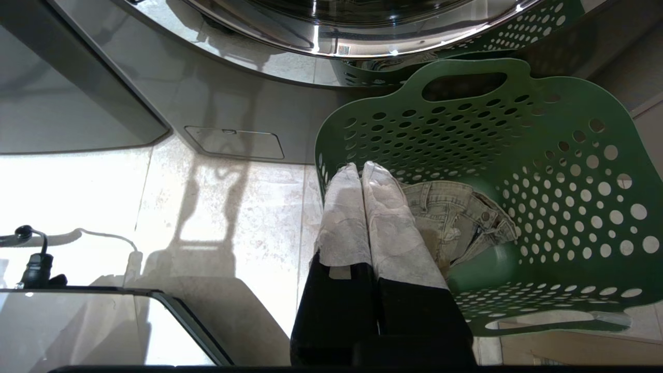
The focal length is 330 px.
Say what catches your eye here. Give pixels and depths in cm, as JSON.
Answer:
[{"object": "green laundry basket", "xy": [543, 171], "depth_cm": 53.9}]

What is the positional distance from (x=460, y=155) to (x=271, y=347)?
47.8cm

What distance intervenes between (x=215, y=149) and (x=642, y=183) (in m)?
0.655

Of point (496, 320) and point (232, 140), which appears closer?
point (496, 320)

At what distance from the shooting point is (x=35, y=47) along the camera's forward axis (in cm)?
43.9

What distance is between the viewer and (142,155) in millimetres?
720

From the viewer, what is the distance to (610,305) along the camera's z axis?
0.337m

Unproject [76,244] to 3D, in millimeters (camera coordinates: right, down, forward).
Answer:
(-496, 116, 661)

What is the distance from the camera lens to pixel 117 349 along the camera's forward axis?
37.7cm

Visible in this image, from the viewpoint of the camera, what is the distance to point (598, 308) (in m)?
0.331

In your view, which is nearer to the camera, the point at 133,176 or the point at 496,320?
the point at 496,320

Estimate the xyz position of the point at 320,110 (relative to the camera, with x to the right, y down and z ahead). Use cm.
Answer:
(-1.2, -10.8, 48.3)

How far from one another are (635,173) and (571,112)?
108 millimetres

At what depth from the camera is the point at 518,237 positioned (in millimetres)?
614

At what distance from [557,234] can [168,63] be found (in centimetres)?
61.3

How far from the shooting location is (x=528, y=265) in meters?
0.595

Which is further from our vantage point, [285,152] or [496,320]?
[285,152]

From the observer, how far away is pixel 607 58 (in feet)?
1.319
